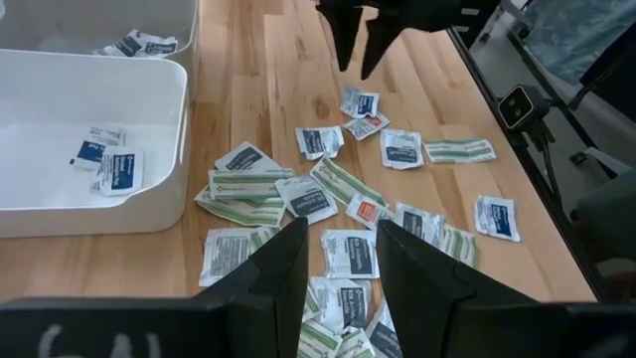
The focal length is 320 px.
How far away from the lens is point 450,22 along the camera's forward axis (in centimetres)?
30.8

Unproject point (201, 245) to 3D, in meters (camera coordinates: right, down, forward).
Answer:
(-0.104, 0.056, 0.282)

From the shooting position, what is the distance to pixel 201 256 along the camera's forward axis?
27.7 cm

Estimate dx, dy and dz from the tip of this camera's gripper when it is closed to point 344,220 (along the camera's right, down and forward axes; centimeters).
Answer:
(1.4, 1.9, 21.0)

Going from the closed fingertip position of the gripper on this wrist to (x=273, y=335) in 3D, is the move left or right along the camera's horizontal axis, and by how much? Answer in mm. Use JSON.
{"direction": "left", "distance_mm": 18}

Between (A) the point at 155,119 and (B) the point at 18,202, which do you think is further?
(A) the point at 155,119

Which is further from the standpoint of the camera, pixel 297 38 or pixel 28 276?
pixel 297 38

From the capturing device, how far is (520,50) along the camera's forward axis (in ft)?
7.470

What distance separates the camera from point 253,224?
0.972 feet

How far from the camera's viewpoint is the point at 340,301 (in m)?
0.274

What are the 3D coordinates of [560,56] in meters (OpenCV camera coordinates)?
(1.608, -0.837, 2.121)

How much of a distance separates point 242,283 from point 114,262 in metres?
0.257

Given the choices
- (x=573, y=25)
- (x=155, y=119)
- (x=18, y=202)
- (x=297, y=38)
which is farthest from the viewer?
(x=573, y=25)

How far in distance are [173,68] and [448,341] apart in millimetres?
304

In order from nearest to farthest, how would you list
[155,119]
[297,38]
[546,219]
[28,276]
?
1. [28,276]
2. [155,119]
3. [546,219]
4. [297,38]

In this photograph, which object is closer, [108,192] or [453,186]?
[108,192]

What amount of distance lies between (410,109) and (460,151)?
0.276 ft

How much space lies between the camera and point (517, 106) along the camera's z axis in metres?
0.418

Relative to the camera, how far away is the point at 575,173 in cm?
171.2

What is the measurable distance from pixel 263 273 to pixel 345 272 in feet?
0.767

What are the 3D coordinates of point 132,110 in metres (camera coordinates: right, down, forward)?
(-0.188, -0.071, 0.321)

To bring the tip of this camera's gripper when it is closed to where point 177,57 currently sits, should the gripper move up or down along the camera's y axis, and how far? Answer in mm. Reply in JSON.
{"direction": "up", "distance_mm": 135}

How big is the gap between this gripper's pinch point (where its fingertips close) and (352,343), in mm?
185

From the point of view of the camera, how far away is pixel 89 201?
0.912 ft

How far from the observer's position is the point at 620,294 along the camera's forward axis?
0.328 meters

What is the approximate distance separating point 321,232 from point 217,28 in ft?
1.097

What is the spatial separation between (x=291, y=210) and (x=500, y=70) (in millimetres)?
2296
